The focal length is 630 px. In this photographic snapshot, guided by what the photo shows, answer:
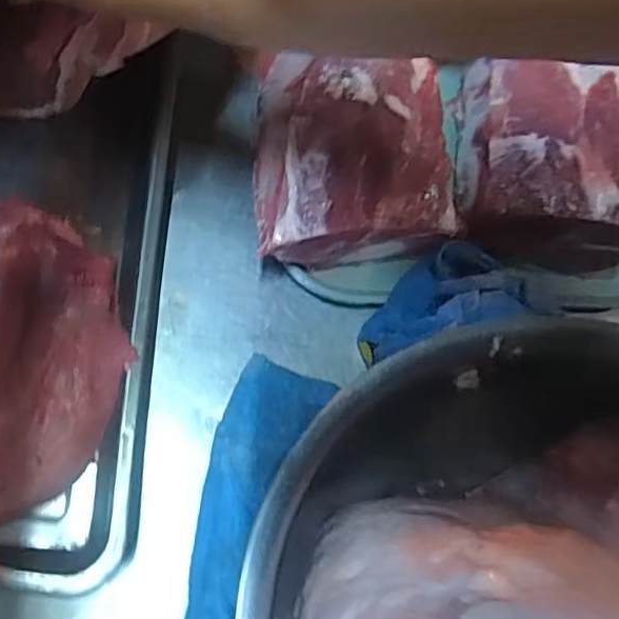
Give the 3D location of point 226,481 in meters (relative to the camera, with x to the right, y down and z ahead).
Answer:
(-0.065, 0.129, 0.458)

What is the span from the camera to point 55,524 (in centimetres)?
42.1

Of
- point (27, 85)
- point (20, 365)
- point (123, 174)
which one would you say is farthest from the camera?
point (123, 174)

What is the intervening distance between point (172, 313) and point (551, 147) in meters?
0.305

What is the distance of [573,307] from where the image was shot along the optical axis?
0.575m

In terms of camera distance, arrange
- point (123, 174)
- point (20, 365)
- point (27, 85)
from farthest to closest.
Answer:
point (123, 174)
point (27, 85)
point (20, 365)

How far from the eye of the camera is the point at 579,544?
0.388 metres

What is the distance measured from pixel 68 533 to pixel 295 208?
285mm

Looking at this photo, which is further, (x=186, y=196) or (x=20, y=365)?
(x=186, y=196)

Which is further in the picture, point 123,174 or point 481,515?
point 123,174

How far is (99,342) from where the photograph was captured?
1.436 ft

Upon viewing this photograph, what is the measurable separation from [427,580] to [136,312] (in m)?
0.255

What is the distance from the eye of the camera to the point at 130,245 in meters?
0.517

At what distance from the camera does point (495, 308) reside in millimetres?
441

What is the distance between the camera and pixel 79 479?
17.32 inches

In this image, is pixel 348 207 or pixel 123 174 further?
pixel 123 174

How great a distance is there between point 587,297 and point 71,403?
424mm

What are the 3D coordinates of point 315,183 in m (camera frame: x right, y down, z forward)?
(-0.002, -0.087, 0.471)

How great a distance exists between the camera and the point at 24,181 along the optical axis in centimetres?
51.8

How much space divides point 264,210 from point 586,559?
0.297m

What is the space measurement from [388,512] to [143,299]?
220 millimetres

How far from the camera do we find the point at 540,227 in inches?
20.94

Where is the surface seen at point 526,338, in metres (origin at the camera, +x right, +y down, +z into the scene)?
(0.126, 0.021, 0.426)
